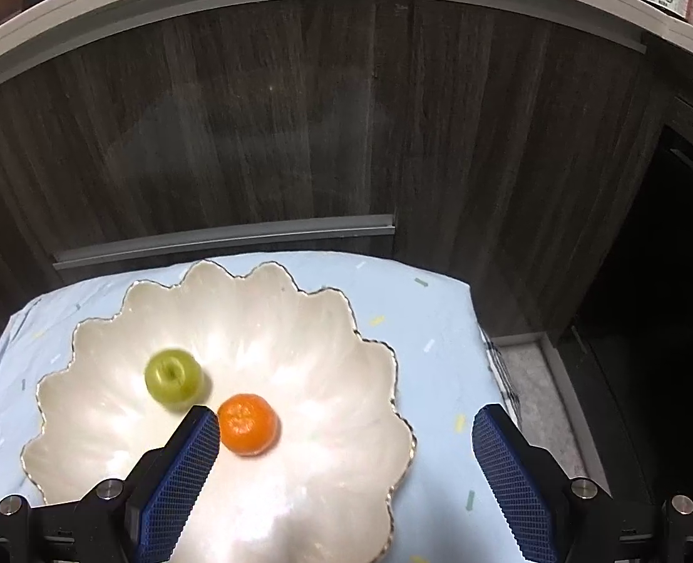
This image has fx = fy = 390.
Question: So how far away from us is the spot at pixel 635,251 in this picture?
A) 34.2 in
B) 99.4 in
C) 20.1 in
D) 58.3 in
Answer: C) 20.1 in

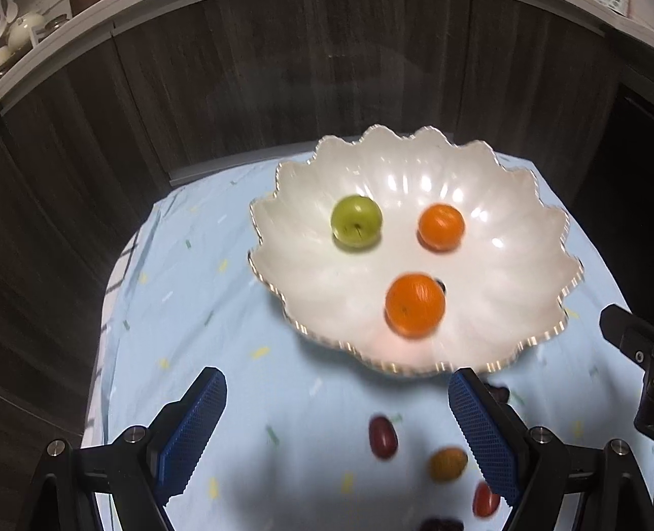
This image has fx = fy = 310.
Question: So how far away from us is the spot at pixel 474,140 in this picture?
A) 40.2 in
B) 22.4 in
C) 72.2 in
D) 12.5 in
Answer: B) 22.4 in

